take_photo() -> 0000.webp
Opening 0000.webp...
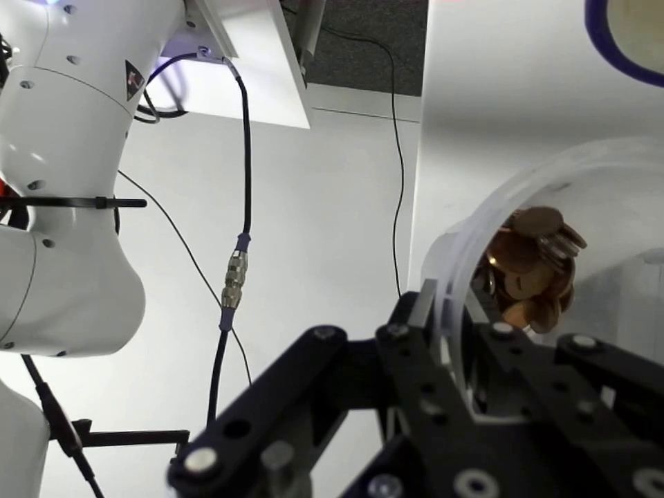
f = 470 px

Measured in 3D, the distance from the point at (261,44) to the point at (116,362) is 1.65 m.
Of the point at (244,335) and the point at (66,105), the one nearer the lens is the point at (66,105).
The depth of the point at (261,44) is 0.59 m.
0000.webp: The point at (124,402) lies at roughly 1.84 m from the camera.
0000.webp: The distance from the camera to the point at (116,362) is 1.88 m.
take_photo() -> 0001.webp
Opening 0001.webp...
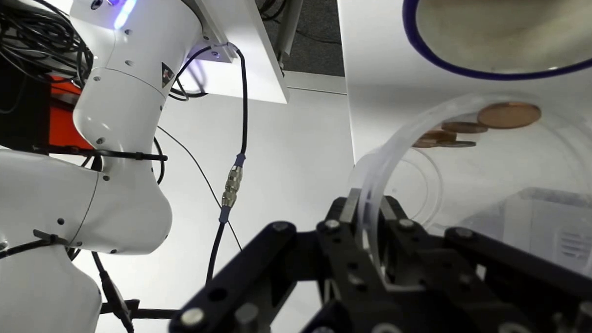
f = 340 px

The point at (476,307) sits 0.08 m from the camera.
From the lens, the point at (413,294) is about 0.09 m away.
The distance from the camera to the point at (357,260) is 0.10 m.
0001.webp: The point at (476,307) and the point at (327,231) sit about 0.05 m from each other.
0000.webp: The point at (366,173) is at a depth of 2.03 m.
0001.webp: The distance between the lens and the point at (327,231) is 0.12 m.
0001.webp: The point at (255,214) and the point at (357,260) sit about 1.88 m from each other.
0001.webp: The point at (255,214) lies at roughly 1.95 m from the camera.
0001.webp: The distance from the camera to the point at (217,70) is 0.74 m.
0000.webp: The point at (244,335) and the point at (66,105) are 1.53 m apart.
